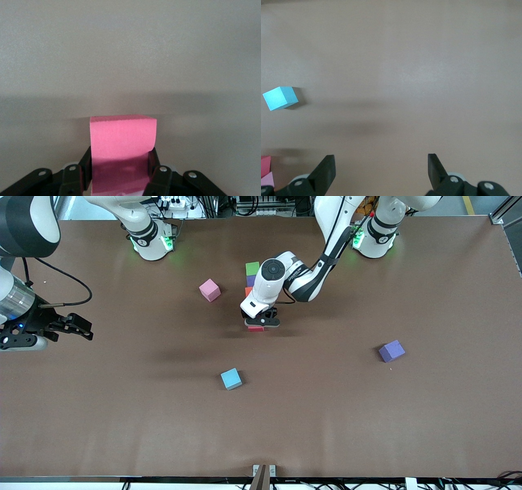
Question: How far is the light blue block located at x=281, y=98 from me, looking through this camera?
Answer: Roughly 49.3 cm.

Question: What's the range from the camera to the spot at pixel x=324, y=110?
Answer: About 55.6 cm from the camera.

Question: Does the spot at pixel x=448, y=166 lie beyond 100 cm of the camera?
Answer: no

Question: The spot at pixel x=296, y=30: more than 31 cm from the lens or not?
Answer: yes

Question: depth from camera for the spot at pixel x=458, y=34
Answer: Estimated at 53.7 cm.

